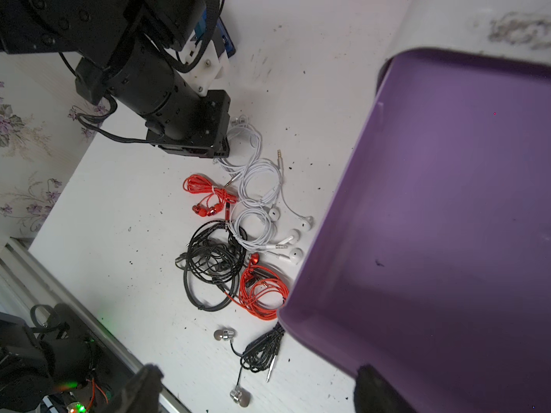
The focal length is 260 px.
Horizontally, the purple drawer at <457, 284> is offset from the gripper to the right.
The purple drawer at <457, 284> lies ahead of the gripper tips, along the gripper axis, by 5.5 cm.
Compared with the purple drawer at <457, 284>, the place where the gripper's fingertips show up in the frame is lower.
